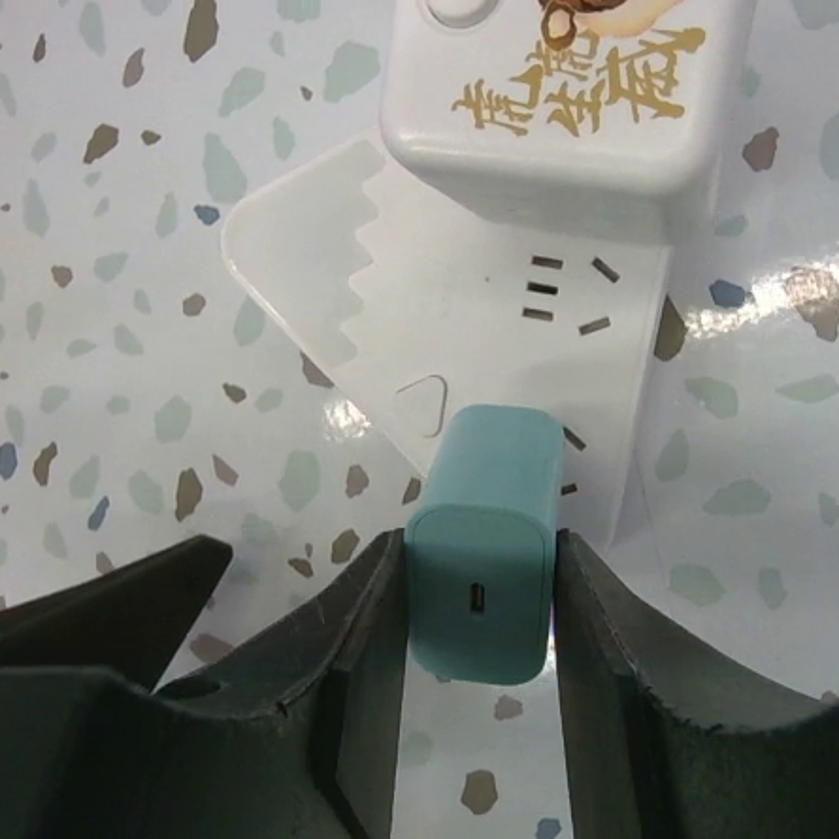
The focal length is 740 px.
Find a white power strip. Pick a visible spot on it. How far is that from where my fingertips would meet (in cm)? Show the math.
Where the fingertips would meet: at (481, 553), depth ≈ 14.9 cm
White power strip: at (432, 310), depth ≈ 18.5 cm
Forward = object depth - fingertip depth = 18.5 - 14.9 = 3.6 cm
Right of the fingertips ≈ -1.2 cm
Down from the fingertips ≈ -5.6 cm
Straight-line distance = sqrt(forward^2 + right^2 + down^2) = sqrt(3.6^2 + (-1.2)^2 + (-5.6)^2) = 6.8 cm
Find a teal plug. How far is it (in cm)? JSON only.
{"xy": [483, 526], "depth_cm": 12.9}
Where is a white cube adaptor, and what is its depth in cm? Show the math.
Position in the image: (568, 117)
Edges: (381, 122), (724, 122)
Size in the image = 724 - 381 = 343 px
True size ≈ 5.4 cm
Distance = focal length * true size / size in the image = 740 * 5.4 / 343 = 11.7 cm
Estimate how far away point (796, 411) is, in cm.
19.6
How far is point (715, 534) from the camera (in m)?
0.206
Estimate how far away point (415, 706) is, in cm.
24.4
